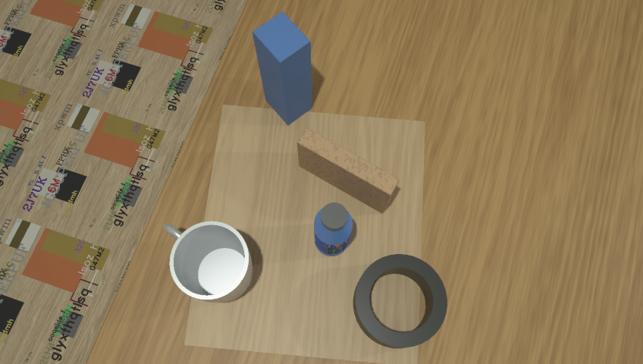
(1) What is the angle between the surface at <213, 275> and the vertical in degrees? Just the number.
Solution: 90
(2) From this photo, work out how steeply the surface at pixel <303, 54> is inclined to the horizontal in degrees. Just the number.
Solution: 90
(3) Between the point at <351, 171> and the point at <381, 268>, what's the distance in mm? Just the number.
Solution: 124
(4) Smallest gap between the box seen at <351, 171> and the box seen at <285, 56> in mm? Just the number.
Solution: 50
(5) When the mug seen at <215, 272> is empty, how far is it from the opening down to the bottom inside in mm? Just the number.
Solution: 97
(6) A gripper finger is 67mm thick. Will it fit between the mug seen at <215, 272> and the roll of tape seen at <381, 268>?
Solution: yes
